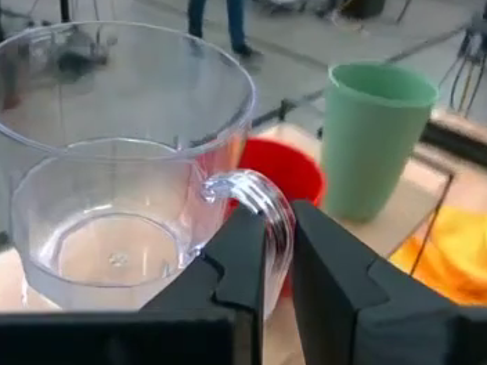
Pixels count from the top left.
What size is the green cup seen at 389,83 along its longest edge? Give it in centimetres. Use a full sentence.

Along its longest axis, the green cup seen at 389,83 measures 13.9 cm.

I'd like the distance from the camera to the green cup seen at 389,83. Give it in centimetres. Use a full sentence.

Measured from the camera, the green cup seen at 389,83 is 38.3 cm away.

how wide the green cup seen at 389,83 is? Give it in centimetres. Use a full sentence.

The green cup seen at 389,83 is approximately 6.8 cm in width.

